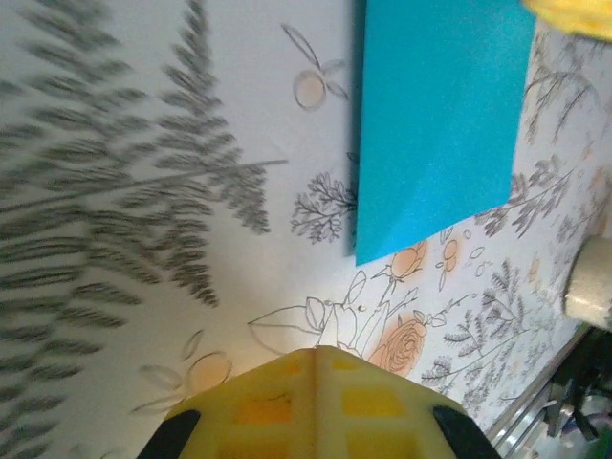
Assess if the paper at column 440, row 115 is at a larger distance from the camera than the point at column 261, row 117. Yes.
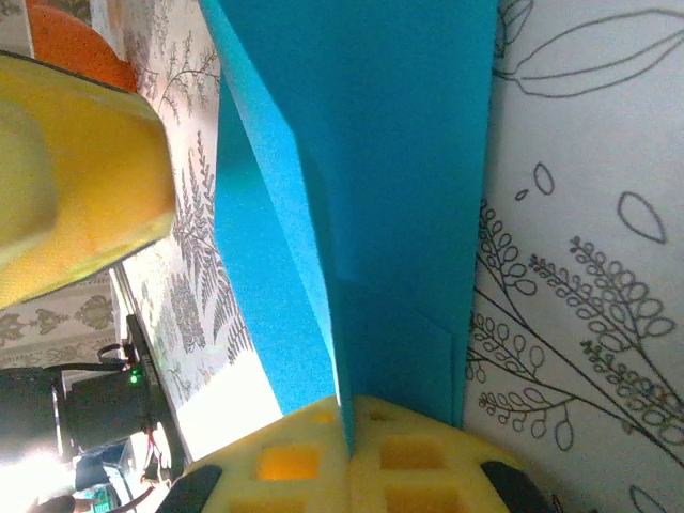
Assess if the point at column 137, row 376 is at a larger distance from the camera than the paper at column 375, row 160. Yes.
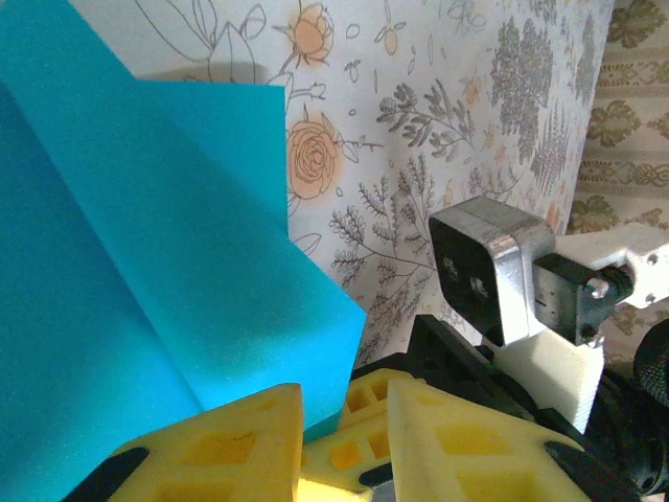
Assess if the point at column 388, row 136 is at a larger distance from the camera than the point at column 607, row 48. No.
